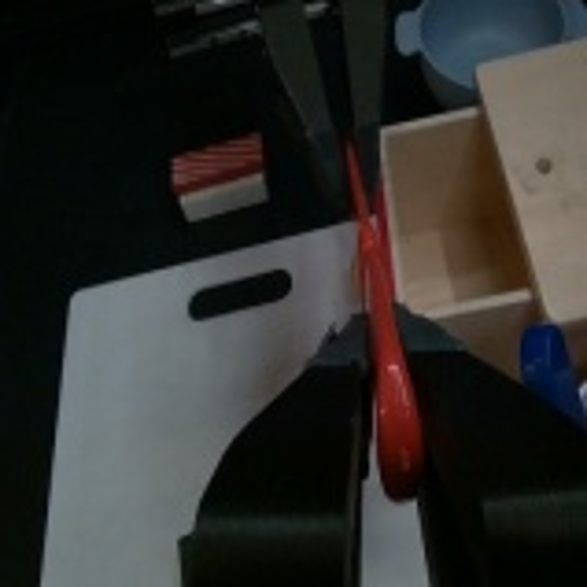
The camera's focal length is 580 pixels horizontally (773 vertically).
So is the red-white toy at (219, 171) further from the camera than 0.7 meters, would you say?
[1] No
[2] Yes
1
